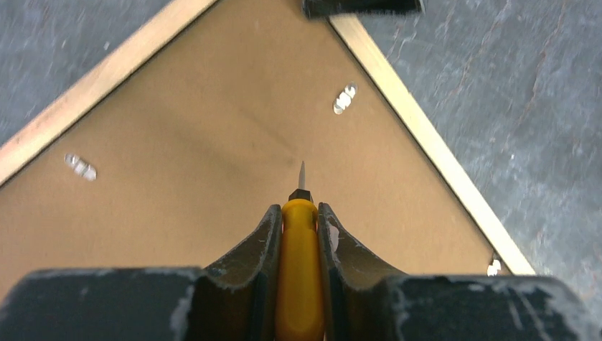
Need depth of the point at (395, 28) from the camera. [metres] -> Somewhere near 0.22 m.
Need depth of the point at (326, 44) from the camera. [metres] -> Somewhere near 0.21 m.
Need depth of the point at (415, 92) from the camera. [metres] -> Somewhere near 0.23 m.
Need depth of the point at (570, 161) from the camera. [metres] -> Somewhere near 0.26 m.
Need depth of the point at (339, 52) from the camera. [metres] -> Somewhere near 0.21 m.
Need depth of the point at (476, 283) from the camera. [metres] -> Somewhere near 0.03 m.
